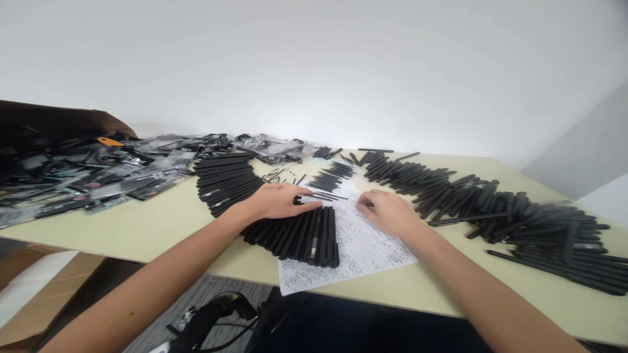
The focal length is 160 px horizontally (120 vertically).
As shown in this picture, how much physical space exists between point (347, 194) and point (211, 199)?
31.4cm

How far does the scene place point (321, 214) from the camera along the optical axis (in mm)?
326

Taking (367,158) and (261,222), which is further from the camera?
(367,158)

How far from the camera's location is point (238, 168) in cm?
49.9

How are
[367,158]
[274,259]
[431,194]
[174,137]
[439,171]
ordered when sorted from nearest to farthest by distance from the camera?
[274,259] → [431,194] → [439,171] → [367,158] → [174,137]

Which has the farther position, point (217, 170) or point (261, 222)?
point (217, 170)

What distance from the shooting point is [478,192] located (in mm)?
381

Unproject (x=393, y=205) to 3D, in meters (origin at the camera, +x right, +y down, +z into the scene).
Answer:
(0.135, 0.066, 0.275)

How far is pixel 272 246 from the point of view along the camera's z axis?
10.41 inches

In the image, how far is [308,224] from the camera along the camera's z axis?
305 millimetres

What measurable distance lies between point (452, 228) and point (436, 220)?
1.20 inches

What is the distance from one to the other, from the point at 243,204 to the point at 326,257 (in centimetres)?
17.0

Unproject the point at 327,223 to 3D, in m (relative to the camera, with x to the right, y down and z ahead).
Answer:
(0.025, 0.115, 0.306)

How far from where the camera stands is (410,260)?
25.5cm

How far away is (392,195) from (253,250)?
0.881 feet

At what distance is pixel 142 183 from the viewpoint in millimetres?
435

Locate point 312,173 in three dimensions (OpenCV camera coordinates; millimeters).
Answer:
(-5, -11, 494)

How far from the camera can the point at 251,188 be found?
410 mm

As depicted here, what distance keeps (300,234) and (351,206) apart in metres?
0.14

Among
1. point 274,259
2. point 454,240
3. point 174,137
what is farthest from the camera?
point 174,137

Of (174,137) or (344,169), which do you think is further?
(174,137)

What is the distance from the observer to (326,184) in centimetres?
44.4

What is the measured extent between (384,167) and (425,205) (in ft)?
0.65
